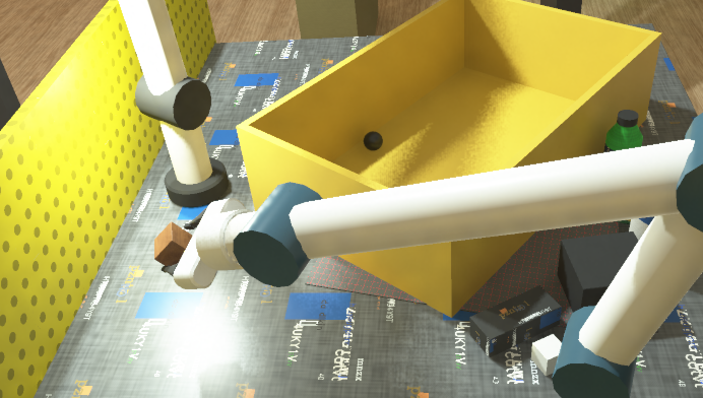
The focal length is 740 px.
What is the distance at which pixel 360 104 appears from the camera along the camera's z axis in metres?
1.328

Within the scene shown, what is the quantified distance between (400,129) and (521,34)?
29.6 centimetres

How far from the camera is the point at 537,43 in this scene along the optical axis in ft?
4.588

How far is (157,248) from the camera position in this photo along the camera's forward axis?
91.4cm

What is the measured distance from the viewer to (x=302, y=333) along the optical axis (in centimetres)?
101.5

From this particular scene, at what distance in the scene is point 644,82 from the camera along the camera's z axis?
1264 mm

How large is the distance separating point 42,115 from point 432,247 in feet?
1.827

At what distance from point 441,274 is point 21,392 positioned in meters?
0.564

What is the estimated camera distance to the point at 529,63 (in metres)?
1.435

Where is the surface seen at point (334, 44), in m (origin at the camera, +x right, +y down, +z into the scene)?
(-0.038, -0.355, 1.700)

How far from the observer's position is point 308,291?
1.078 m

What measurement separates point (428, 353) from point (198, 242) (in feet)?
1.138

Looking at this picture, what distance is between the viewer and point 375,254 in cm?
105.8

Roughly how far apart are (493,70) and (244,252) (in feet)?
3.049

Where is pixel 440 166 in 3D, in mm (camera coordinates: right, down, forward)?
(154, -57, 1286)

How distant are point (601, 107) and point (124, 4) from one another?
28.82 inches

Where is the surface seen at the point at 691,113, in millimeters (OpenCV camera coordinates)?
(616, -156, 1346)

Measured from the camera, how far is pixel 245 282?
110.6 centimetres
